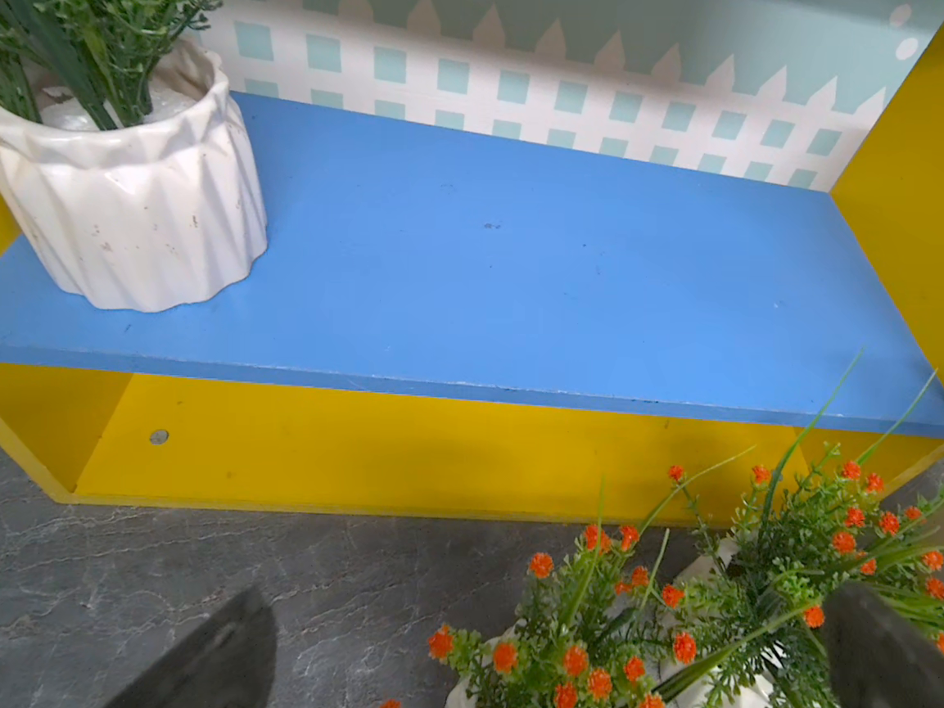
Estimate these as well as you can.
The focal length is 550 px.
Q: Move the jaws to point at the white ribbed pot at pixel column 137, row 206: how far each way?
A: Left 153 millimeters, up 28 millimeters.
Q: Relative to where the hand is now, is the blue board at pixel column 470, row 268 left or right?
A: Left.
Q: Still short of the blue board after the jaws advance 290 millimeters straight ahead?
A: No.
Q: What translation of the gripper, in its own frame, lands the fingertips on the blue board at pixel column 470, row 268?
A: Left 41 millimeters, down 27 millimeters, forward 216 millimeters.
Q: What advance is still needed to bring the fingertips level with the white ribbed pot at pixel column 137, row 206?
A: 138 millimeters.
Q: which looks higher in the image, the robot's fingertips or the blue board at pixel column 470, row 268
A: The blue board at pixel column 470, row 268.
